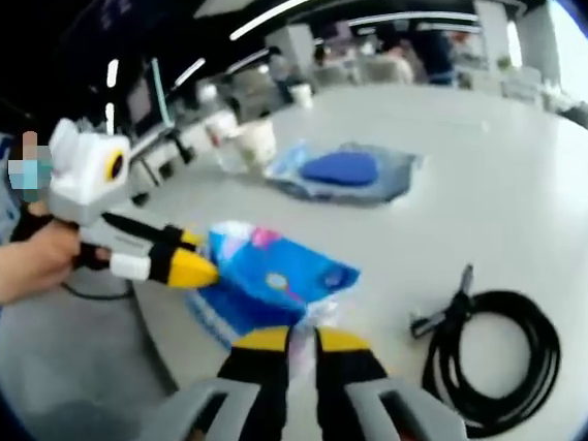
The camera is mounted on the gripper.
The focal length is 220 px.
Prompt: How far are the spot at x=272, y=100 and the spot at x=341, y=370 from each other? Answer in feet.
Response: 14.0

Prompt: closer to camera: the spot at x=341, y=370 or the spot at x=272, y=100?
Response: spot at x=341, y=370

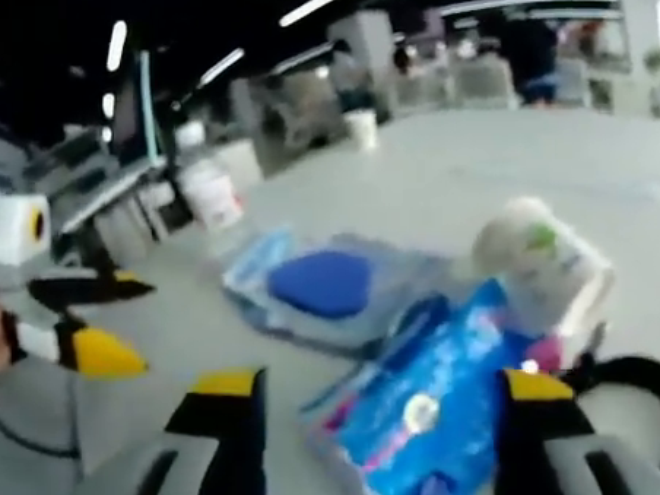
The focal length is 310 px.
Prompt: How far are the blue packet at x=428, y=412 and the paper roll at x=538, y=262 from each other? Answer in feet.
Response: 0.3

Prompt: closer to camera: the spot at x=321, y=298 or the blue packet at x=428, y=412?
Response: blue packet at x=428, y=412

